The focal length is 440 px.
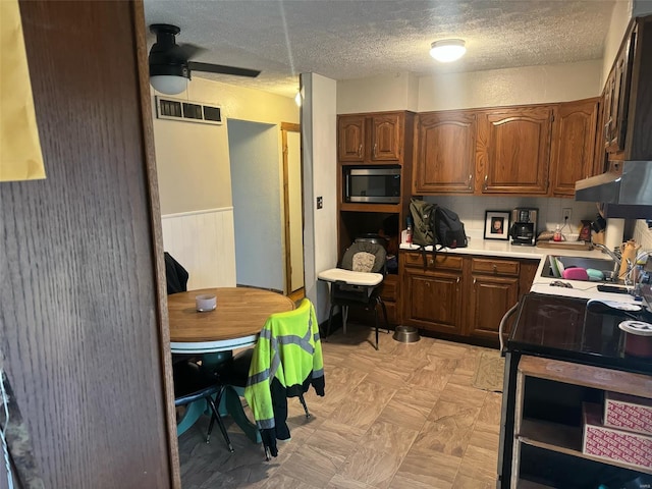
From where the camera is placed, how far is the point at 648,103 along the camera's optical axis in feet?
5.52

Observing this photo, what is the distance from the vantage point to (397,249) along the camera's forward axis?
13.9ft

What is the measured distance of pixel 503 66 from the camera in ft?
12.1

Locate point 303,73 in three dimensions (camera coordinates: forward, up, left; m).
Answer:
(3.85, 1.48, 0.20)

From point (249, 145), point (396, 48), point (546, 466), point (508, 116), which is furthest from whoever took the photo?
point (249, 145)

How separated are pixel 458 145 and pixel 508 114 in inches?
18.6

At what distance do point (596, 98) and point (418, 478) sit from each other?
9.93 feet

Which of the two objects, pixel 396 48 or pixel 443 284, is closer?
pixel 396 48

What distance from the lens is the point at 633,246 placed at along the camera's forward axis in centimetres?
260

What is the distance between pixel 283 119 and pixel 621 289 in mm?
3754

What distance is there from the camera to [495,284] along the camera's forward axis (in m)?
3.72

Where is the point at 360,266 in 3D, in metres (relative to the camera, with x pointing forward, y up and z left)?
(4.18, -0.21, -0.32)

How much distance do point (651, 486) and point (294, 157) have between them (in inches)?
172

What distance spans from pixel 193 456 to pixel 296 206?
3.36 m

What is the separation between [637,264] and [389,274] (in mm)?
2155

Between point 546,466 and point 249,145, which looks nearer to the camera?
point 546,466

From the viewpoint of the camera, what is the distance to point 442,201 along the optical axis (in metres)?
4.43

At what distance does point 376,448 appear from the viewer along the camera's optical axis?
8.35ft

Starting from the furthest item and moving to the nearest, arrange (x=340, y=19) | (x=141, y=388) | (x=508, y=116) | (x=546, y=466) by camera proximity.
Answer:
1. (x=508, y=116)
2. (x=340, y=19)
3. (x=546, y=466)
4. (x=141, y=388)

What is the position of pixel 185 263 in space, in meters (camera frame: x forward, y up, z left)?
(3.85, -0.16, 1.22)

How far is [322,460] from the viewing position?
245cm

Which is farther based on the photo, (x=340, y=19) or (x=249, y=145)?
(x=249, y=145)

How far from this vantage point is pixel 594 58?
344 cm
